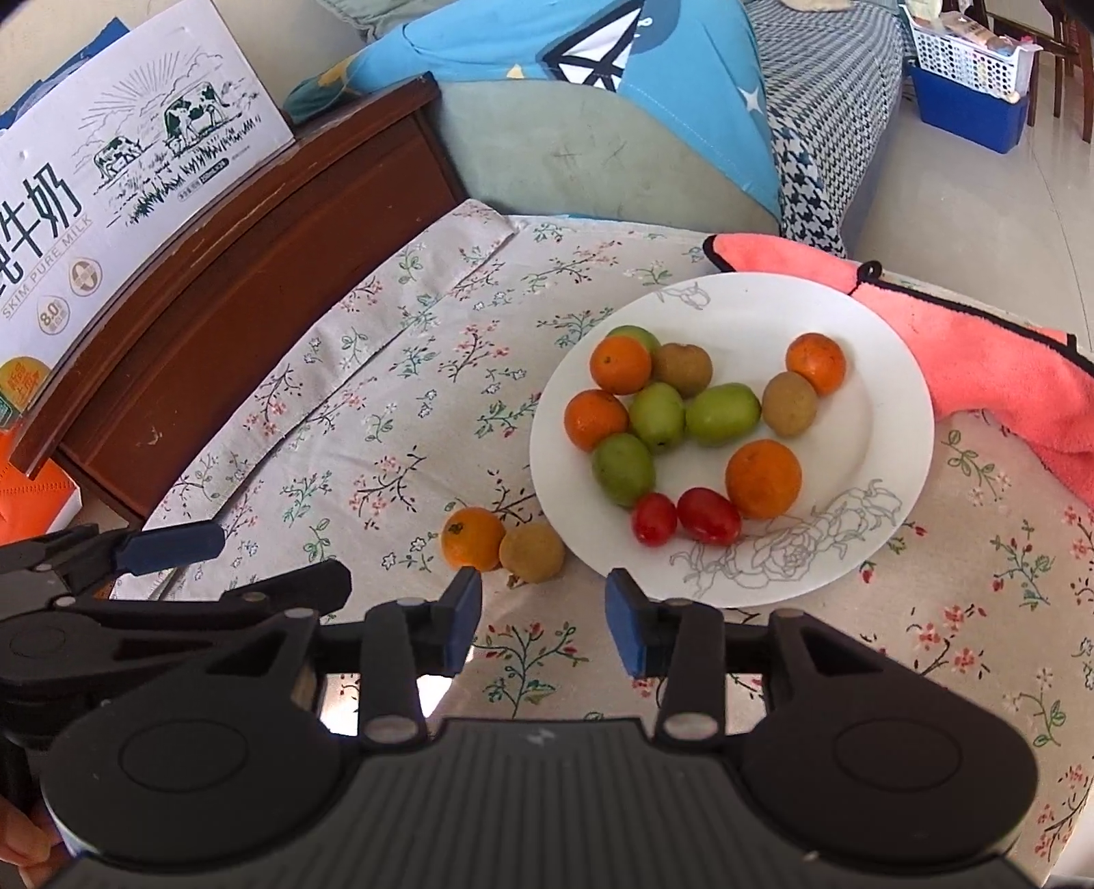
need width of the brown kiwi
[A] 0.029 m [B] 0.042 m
A
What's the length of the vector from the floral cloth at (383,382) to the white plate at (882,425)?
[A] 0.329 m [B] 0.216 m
A
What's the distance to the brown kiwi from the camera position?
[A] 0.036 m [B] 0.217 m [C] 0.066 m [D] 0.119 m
B
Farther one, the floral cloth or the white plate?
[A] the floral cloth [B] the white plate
A
